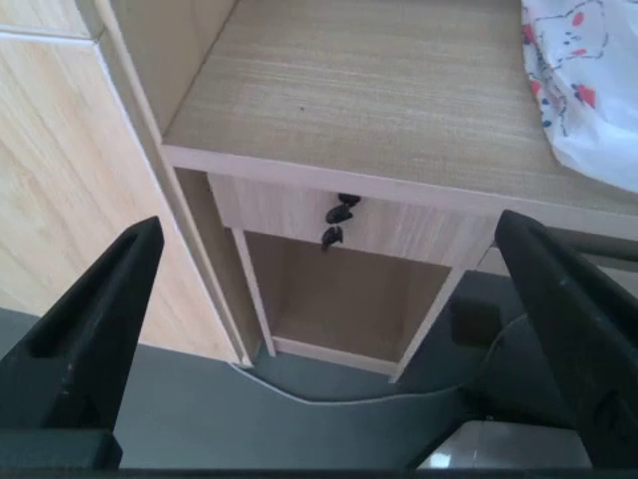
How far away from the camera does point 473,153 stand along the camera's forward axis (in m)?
0.40

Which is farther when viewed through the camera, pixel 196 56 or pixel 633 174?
pixel 196 56

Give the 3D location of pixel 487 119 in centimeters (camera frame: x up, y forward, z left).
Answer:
(11.3, 42.1, -15.7)

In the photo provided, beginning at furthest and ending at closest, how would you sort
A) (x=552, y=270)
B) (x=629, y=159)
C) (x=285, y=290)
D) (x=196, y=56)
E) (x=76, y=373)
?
(x=285, y=290), (x=196, y=56), (x=629, y=159), (x=552, y=270), (x=76, y=373)

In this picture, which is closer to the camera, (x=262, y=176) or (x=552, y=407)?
(x=262, y=176)

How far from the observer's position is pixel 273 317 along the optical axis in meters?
0.89

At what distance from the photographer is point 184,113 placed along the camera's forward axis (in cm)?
42.2

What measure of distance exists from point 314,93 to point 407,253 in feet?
0.67

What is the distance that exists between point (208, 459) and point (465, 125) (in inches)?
33.59

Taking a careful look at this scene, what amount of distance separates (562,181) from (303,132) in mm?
229

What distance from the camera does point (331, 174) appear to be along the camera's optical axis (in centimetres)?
38.9

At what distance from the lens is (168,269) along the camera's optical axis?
0.60m

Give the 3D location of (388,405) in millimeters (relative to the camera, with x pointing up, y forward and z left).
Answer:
(-372, 977, -154)

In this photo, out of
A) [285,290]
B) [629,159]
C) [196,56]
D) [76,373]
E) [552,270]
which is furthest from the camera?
[285,290]

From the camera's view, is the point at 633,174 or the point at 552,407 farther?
the point at 552,407

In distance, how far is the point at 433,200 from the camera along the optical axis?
392 millimetres

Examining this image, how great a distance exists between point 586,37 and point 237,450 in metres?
0.92

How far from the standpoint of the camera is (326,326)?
0.94 meters

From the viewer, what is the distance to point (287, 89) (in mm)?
439

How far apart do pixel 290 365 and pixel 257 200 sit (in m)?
0.65

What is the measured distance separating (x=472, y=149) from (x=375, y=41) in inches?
6.93

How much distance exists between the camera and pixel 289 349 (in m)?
0.99

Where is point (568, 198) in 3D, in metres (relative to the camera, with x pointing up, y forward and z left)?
(0.034, 0.375, -0.206)
